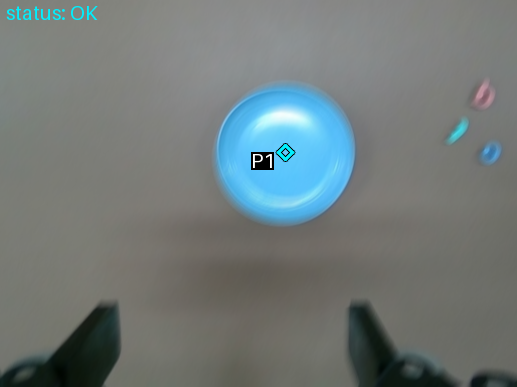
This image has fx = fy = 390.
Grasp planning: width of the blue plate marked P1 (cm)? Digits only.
19.8
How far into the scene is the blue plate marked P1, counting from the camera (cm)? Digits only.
57.4
